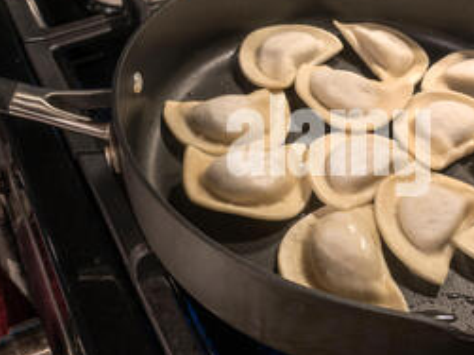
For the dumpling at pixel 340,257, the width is 5.2 centimetres.
